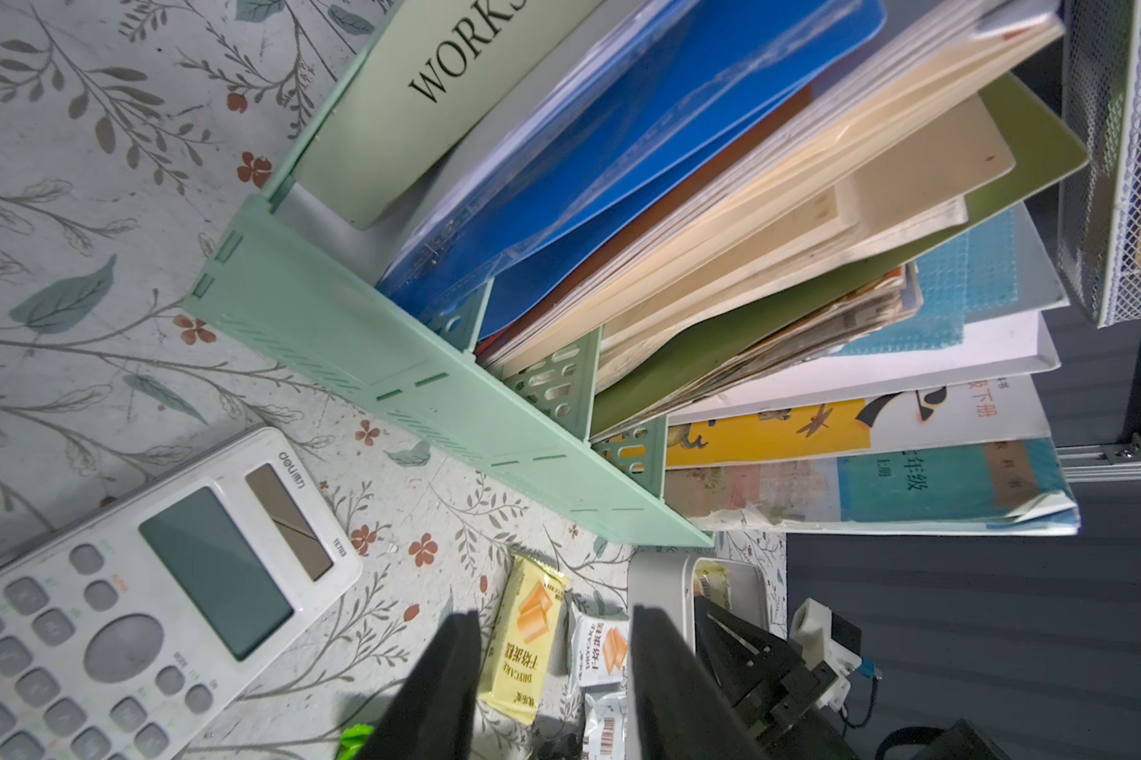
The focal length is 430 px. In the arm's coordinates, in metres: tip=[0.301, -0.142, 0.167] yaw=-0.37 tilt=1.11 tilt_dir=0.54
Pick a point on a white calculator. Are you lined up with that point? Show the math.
White calculator: pixel (102, 642)
Where the gripper would land, going straight down: (293, 589)
Error right in the image ~ -0.055 m
Error up in the image ~ -0.011 m
Image right, in the arm's axes = (cos(yaw), sin(yaw)) = (cos(-0.37), sin(-0.37)) = (0.932, -0.362)
Image up, in the arm's axes = (-sin(yaw), cos(yaw)) = (0.362, 0.932)
Move = error right * image right + error up * image up = -0.055 * (0.932, -0.362) + (-0.011) * (0.362, 0.932) = (-0.055, 0.010) m
Goal = tip + move = (0.301, -0.142) + (-0.055, 0.010) = (0.246, -0.132) m
Length of the move = sqrt((-0.055)**2 + 0.010**2) = 0.056 m
Lined up (within 0.02 m)? 0.056 >= 0.02, so no
